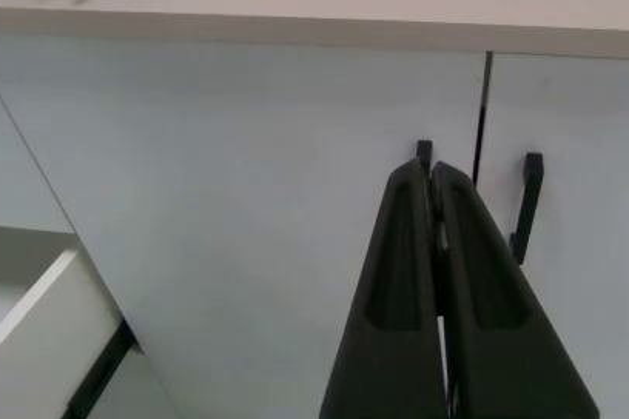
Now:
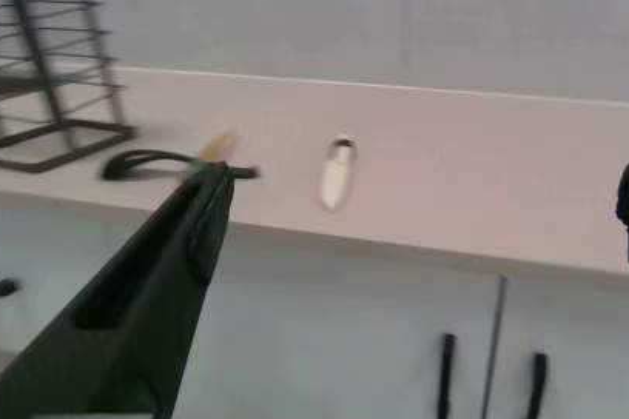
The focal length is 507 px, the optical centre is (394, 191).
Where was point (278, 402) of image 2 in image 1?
[232, 244]
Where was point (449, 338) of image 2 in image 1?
[424, 145]
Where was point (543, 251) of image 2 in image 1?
[539, 23]
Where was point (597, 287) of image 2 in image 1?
[612, 53]
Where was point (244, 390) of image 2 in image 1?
[191, 234]
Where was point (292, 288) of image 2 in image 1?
[222, 99]
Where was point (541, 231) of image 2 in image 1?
[535, 4]
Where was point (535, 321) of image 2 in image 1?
[530, 109]
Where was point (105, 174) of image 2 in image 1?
out of view
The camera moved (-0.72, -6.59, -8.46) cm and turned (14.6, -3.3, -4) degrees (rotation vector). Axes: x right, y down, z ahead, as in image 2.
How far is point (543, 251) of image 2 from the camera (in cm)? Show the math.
In image 1: (539, 23)
Lens distortion: small
With the camera's turn undone = (539, 23) rotated by (-14.6, 3.3, 4) degrees = (570, 167)
Parallax in y = 167 − 251 = -84 px
Pixels from centre = 167 − 191 = -24 px
Depth = (focal length × move down − pixels from centre × move ahead) / parallax = (507 × (-6.59) − (-24) × (-8.46)) / (-84) = (-3341.13 − 203.04) / (-84) = -3544.17 / (-84) = 42.2 cm
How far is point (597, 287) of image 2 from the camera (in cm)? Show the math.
In image 1: (612, 53)
Lens distortion: small
With the camera's turn undone = (612, 53) rotated by (-14.6, 3.3, 4) degrees = (645, 200)
Parallax in y = 200 − 287 = -87 px
Pixels from centre = 200 − 191 = 9 px
Depth = (focal length × move down − pixels from centre × move ahead) / parallax = (507 × (-6.59) − 9 × (-8.46)) / (-87) = (-3341.13 − (-76.14)) / (-87) = -3264.99 / (-87) = 37.5 cm
